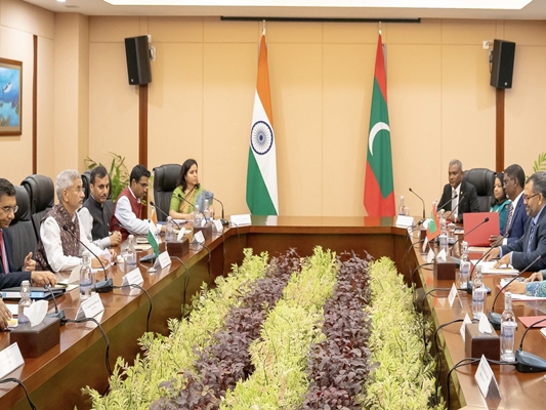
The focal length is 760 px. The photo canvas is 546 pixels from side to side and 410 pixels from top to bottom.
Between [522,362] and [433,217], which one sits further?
[433,217]

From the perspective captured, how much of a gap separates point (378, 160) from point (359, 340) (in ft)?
15.9

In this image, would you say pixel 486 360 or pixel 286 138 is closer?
pixel 486 360

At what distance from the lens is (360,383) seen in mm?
2659

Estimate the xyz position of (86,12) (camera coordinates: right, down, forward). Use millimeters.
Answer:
(-1896, -1954, 7774)

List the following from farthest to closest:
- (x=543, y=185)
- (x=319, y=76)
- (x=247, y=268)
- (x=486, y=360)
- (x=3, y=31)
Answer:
(x=319, y=76) → (x=3, y=31) → (x=247, y=268) → (x=543, y=185) → (x=486, y=360)

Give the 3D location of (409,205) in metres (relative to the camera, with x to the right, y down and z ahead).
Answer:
(1.44, 0.01, 8.01)

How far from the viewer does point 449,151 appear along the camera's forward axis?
26.1ft

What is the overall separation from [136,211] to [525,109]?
14.5 ft

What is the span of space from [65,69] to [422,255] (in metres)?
4.76

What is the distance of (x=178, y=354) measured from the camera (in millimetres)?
2882

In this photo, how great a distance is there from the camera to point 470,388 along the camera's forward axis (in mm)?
2059

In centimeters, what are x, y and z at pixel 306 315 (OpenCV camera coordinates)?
(16, 52, 359)

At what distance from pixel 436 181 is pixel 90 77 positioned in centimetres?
383

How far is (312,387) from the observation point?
2578 mm

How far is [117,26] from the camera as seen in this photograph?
26.4 feet

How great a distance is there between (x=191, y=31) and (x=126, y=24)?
2.26ft

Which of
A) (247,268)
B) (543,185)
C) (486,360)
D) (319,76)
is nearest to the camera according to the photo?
(486,360)

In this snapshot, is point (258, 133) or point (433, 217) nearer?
point (433, 217)

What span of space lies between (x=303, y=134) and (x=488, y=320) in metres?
5.65

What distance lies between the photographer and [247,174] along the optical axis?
796 cm

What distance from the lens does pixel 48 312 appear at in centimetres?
285

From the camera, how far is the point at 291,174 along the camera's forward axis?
807 centimetres
